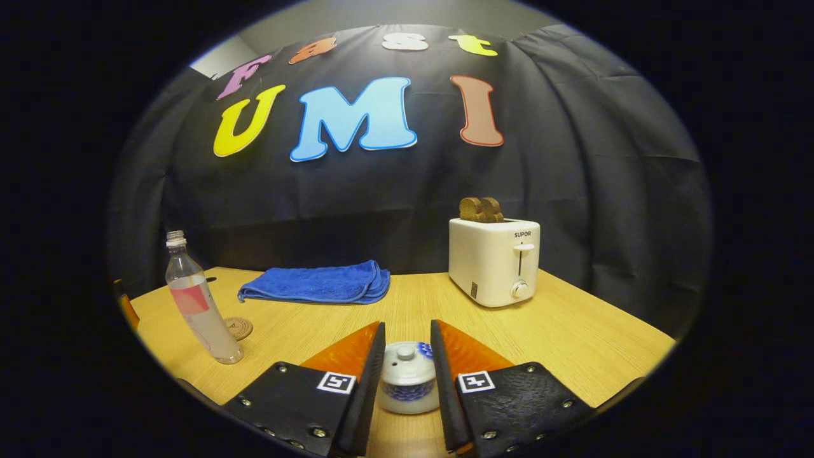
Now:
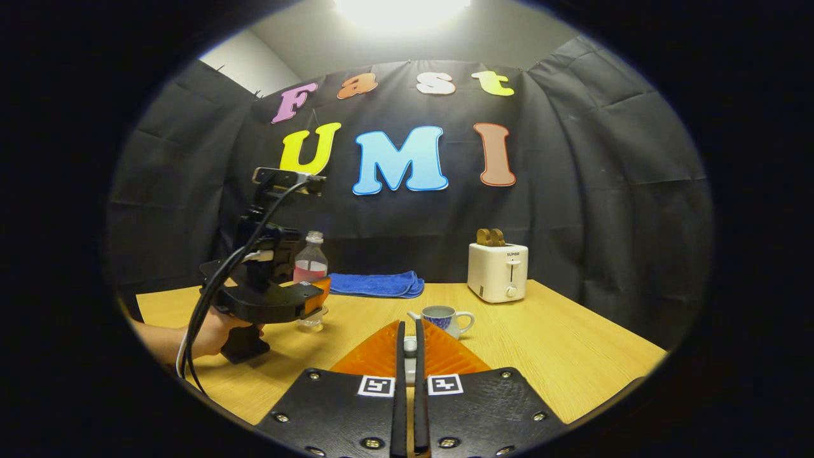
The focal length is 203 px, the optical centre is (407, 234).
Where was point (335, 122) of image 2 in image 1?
[280, 85]
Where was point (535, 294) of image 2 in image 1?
[545, 289]
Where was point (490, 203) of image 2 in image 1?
[472, 169]
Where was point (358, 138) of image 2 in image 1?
[303, 97]
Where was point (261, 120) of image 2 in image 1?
[208, 99]
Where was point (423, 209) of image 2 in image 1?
[383, 174]
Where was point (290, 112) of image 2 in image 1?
[237, 86]
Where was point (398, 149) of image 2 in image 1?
[351, 102]
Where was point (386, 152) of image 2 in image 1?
[336, 108]
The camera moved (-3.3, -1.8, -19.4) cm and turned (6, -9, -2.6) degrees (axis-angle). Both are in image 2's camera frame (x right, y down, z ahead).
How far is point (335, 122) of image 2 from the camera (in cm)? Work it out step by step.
In image 1: (280, 85)
Lens distortion: too large to triangulate
Estimated depth ≈ 75.5 cm
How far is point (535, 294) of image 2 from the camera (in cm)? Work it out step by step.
In image 1: (545, 289)
Lens distortion: too large to triangulate
Estimated depth ≈ 49.2 cm
